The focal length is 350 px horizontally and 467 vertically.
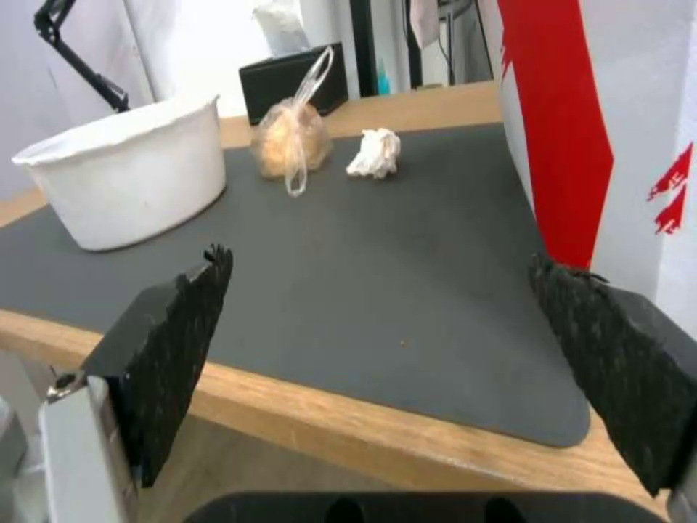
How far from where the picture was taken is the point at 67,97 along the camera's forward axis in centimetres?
109.6

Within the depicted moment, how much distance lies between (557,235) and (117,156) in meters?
0.385

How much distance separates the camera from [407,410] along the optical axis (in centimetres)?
18.3

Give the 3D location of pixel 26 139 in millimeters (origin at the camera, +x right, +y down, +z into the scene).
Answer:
(-938, -262, 1014)

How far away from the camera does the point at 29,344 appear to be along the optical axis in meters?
0.331

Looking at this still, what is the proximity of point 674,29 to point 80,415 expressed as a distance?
17.6 cm

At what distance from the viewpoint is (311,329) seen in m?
0.248

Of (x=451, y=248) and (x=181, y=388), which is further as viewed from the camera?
(x=451, y=248)

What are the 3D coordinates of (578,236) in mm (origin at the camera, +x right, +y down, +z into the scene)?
(107, -8, 165)

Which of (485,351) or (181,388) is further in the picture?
(485,351)

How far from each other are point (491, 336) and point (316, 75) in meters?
0.375

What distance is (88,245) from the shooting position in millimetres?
408

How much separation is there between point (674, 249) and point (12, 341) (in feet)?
1.652

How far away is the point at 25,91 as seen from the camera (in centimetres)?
100.3

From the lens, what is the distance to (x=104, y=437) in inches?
2.53

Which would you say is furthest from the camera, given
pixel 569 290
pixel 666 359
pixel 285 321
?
pixel 285 321

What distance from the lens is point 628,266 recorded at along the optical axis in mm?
140
